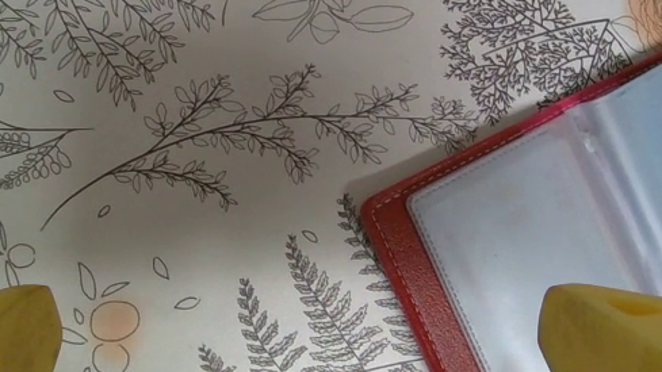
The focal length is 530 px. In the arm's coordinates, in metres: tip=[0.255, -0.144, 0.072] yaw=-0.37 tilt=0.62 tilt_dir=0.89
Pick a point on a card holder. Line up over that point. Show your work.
Card holder: pixel (576, 236)
Spot straight below the gripper: (273, 260)
Offset right in the picture ≈ 0.099 m
Offset up in the picture ≈ 0.003 m
Picture right, in the arm's axes = (cos(yaw), sin(yaw)) = (cos(-0.37), sin(-0.37)) = (0.932, -0.362)
Picture up, in the arm's axes = (-sin(yaw), cos(yaw)) = (0.362, 0.932)
Move = offset right * picture right + offset up * picture up = 0.099 * (0.932, -0.362) + 0.003 * (0.362, 0.932) = (0.093, -0.033) m
Goal = tip + move = (0.255, -0.144) + (0.093, -0.033) = (0.348, -0.177) m
Length of the move = sqrt(0.093^2 + (-0.033)^2) = 0.099 m
Lined up before the move (within 0.02 m)? 0.099 >= 0.02, so no
